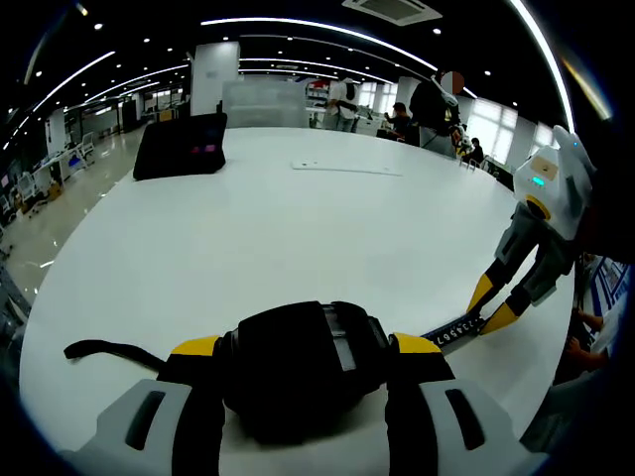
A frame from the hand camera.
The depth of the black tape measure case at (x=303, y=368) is 2.5 in.
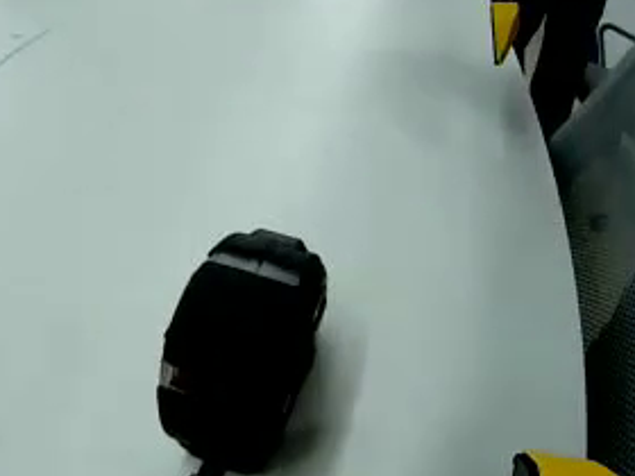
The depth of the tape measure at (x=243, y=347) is 5.5 in.
